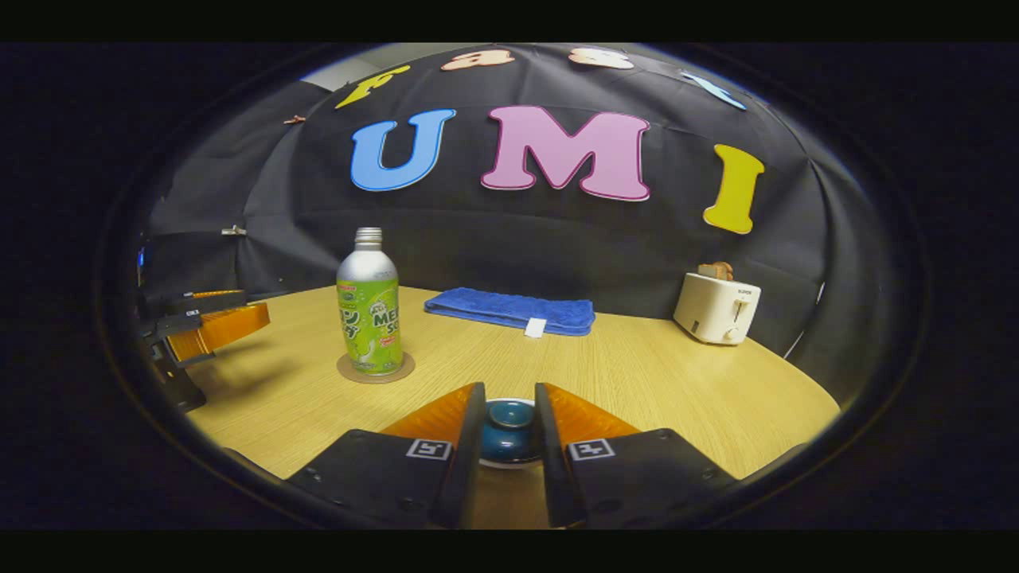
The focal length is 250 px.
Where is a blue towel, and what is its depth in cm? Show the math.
Pixel: (465, 303)
Endpoints: (425, 302), (594, 319)
Span in the image = sqrt((594 - 425)^2 + (319 - 302)^2) = 170 px
Physical span: about 36.8 cm
Depth = focal length * physical span / span in the image = 250 * 36.8 / 170 = 54.1 cm
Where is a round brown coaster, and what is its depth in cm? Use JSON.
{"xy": [345, 364], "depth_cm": 25.0}
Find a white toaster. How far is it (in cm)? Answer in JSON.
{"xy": [716, 307], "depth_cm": 38.8}
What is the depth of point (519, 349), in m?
0.379
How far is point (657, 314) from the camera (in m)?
0.609
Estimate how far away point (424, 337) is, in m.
0.385
